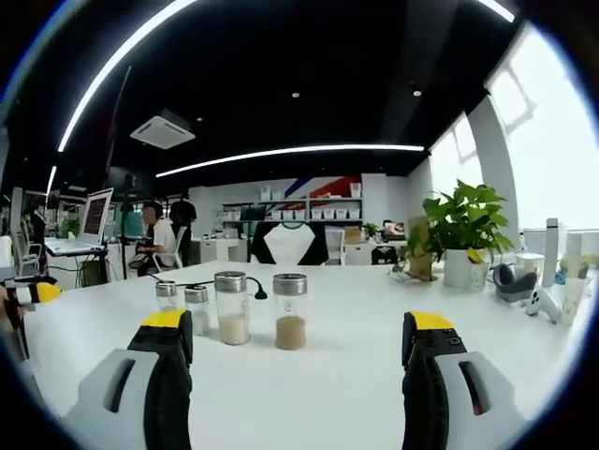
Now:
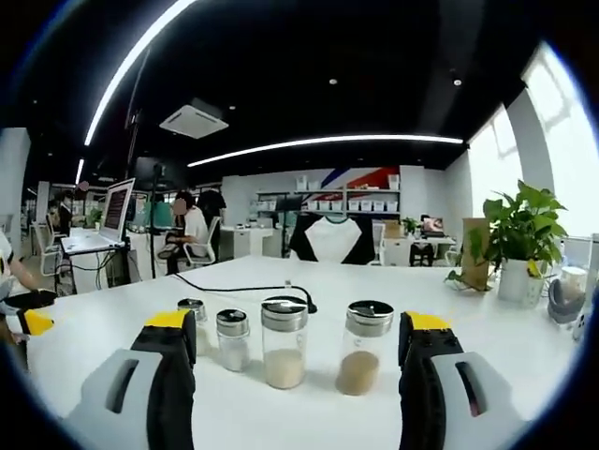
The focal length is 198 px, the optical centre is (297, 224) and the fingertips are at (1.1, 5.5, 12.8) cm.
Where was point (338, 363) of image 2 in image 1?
[275, 327]
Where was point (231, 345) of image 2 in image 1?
[196, 313]
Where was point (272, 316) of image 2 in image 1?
[221, 280]
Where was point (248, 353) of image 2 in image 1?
[208, 322]
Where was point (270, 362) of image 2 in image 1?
[223, 323]
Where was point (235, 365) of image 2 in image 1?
[198, 329]
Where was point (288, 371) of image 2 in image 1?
[236, 328]
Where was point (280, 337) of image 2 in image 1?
[229, 301]
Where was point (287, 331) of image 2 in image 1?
[233, 292]
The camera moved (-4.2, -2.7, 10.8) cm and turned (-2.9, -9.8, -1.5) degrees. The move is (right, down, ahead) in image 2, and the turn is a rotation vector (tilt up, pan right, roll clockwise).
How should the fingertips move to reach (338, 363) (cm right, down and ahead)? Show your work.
Same point in image 1: (275, 327)
Lens distortion: too large to triangulate
Estimated depth ≈ 24.5 cm
Right of the camera ≈ 6.3 cm
Down from the camera ≈ 21.2 cm
From the fingertips = (right, down, depth) - fingertips = (6.3, 21.2, 24.5) - (1.1, 5.5, 12.8) = (5.2, 15.7, 11.7) cm
Between the fingers? no
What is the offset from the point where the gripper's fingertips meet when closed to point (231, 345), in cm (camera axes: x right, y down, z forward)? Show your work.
Same point in image 1: (196, 313)
Lens distortion: too large to triangulate
Estimated depth ≈ 21.4 cm
Right of the camera ≈ -8.6 cm
Down from the camera ≈ 15.8 cm
From the fingertips = (right, down, depth) - fingertips = (-8.6, 15.8, 21.4) - (1.1, 5.5, 12.8) = (-9.7, 10.3, 8.6) cm
Between the fingers? no
